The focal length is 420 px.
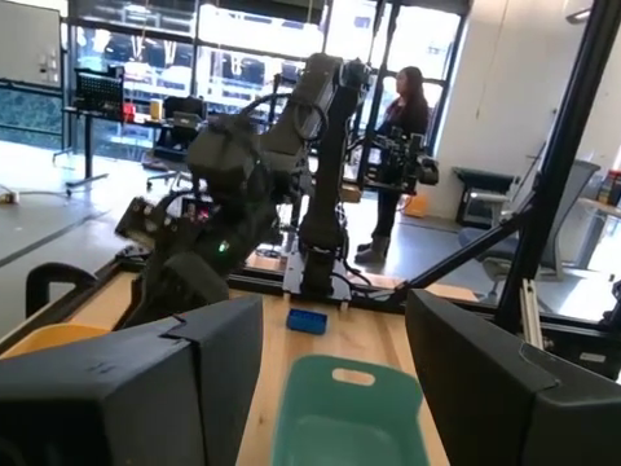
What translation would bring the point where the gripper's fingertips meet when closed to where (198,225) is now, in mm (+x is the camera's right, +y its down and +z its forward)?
(-109, -27, 273)

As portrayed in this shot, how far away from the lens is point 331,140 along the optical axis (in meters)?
0.667

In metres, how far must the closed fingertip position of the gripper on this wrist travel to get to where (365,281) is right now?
0.738

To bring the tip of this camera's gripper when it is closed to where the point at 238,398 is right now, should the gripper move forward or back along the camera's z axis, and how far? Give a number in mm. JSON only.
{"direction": "back", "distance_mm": 30}

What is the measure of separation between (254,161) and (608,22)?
624mm

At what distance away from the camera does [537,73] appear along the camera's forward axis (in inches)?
171.06

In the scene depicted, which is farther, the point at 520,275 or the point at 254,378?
the point at 520,275

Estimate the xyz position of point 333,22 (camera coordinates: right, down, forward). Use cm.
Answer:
(22.7, -213.9, 427.3)

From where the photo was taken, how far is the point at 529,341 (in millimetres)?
721

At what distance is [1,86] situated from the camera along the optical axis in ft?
12.997

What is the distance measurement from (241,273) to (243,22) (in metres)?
4.093

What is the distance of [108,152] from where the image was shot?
409.7 cm

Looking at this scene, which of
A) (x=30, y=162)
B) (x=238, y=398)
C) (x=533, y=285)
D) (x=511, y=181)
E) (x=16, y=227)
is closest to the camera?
(x=238, y=398)

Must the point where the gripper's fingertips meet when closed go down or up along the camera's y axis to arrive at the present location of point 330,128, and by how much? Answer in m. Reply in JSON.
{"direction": "up", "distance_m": 0.183}

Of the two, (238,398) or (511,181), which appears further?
(511,181)

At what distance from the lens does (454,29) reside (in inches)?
174.47

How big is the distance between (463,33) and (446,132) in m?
1.005

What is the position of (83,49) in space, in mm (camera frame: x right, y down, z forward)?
(-2319, -1869, 4173)

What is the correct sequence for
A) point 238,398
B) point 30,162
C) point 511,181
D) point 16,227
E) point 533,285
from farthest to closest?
point 511,181 > point 30,162 > point 16,227 > point 533,285 > point 238,398

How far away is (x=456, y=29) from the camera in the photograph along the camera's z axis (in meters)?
4.429

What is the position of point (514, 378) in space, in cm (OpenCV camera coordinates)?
(3.0, 2.2, 6.2)

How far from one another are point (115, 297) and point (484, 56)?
4671mm

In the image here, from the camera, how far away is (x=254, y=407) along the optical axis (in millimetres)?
486

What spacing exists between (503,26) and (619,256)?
2.478 meters

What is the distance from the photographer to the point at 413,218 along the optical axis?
4780 mm

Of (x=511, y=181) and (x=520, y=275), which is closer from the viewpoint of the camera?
(x=520, y=275)

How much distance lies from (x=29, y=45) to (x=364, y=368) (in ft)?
15.760
